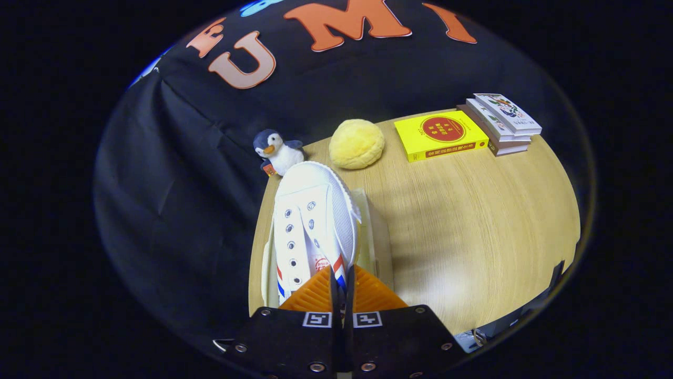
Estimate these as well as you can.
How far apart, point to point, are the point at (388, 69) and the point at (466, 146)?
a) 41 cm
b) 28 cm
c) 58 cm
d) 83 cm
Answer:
a
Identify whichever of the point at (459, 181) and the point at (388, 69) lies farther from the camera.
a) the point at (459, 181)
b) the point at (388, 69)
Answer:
b
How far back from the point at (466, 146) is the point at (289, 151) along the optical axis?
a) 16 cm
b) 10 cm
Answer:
a
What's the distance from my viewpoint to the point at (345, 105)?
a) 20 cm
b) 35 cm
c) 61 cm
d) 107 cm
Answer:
c
